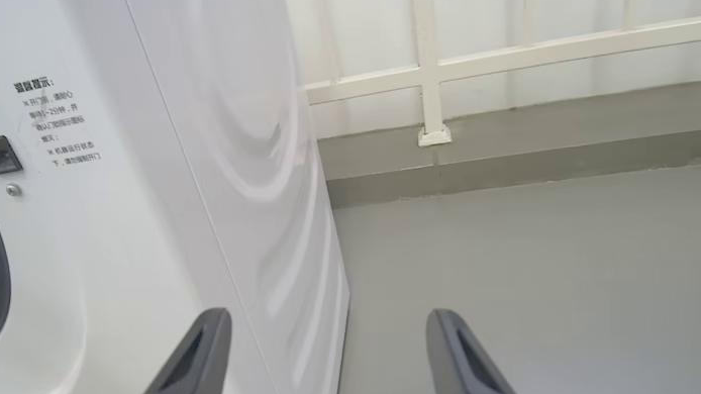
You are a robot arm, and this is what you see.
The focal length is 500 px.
Could you check which is nearer to the camera, the white railing at x=575, y=41 or pixel x=592, y=379?
[A] the white railing at x=575, y=41 [B] pixel x=592, y=379
[B] pixel x=592, y=379
i need the depth for pixel x=360, y=57
[A] 266.7 centimeters [B] 571.5 centimeters [C] 124.4 centimeters
[C] 124.4 centimeters
Distance of pixel x=22, y=99 from the lens?
[A] 8.0 centimeters [B] 25.4 centimeters [C] 14.2 centimeters
[B] 25.4 centimeters
Quick one: depth of pixel x=626, y=249?
[A] 149.7 centimeters [B] 88.0 centimeters [C] 254.8 centimeters
[B] 88.0 centimeters
quick q: pixel x=674, y=106 under 49 centimeters from the cam?
[A] Yes [B] No
[B] No
So how far away from us is pixel x=281, y=198 in this picture?
[A] 24.1 centimeters [B] 255.6 centimeters [C] 116.3 centimeters [D] 52.9 centimeters
[D] 52.9 centimeters
If you measured straight from the white railing at x=575, y=41 to pixel x=22, y=99 with a ruler, what would you get?
[A] 116.1 centimeters [B] 80.7 centimeters
[A] 116.1 centimeters
What's the depth of pixel x=466, y=210 in this frame?
[A] 109.4 centimeters [B] 228.7 centimeters
[A] 109.4 centimeters
